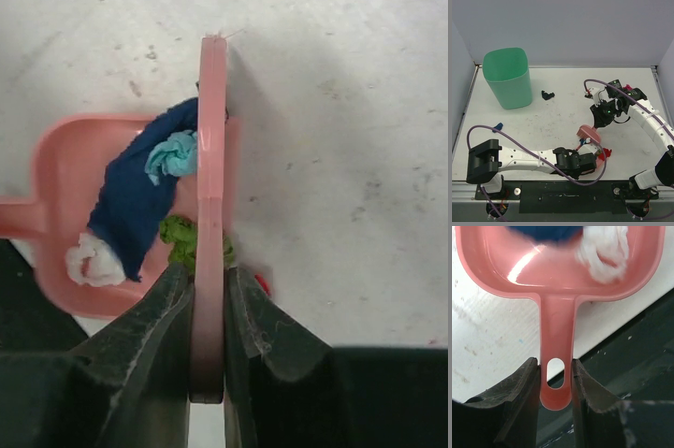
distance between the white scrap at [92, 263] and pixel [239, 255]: 0.100 m
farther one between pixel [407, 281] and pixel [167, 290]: Pixel [407, 281]
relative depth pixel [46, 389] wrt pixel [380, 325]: -0.279 m
